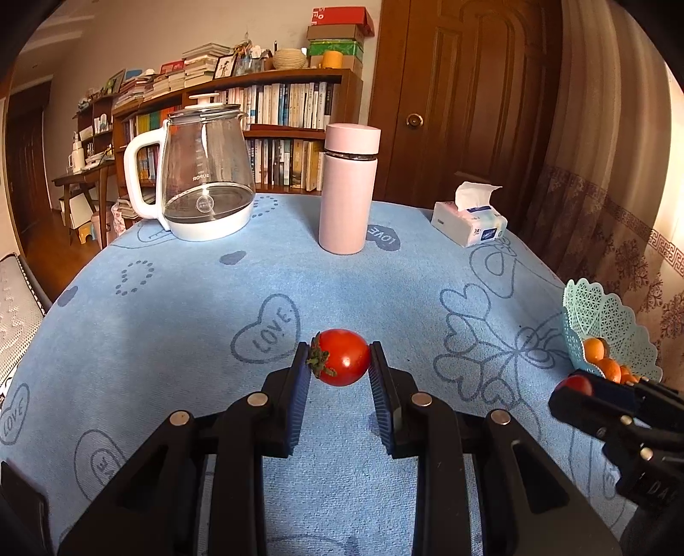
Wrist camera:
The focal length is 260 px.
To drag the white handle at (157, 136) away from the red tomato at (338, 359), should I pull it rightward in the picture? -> no
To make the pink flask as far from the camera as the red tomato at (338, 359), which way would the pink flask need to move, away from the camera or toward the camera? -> toward the camera
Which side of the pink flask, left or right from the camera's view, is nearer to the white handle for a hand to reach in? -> left
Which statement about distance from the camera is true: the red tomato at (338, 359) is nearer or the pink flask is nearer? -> the red tomato is nearer
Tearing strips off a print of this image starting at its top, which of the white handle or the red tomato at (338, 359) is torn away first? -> the white handle
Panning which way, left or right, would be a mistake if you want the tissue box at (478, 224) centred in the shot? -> left
